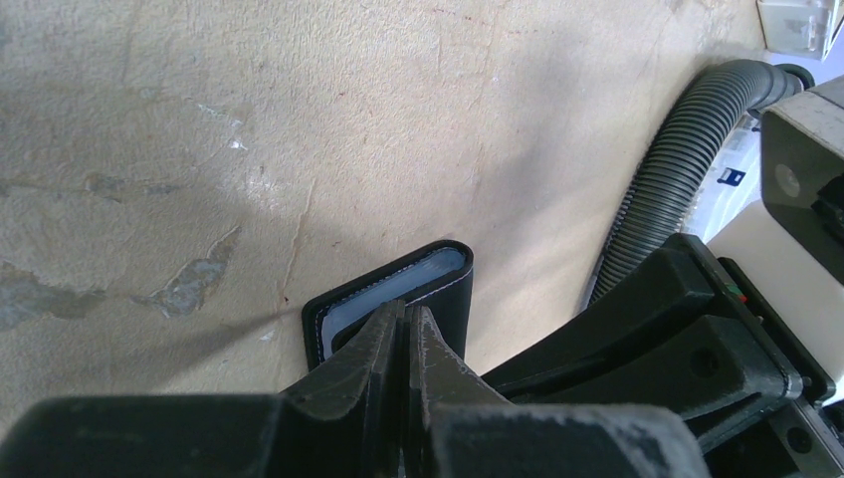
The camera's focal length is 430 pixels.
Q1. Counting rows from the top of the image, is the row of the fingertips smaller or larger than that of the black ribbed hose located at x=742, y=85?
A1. The row number is larger for the fingertips.

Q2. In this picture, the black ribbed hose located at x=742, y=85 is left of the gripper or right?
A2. Right.

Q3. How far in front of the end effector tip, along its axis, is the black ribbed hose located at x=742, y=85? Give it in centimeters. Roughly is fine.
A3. Looks like 26 cm.

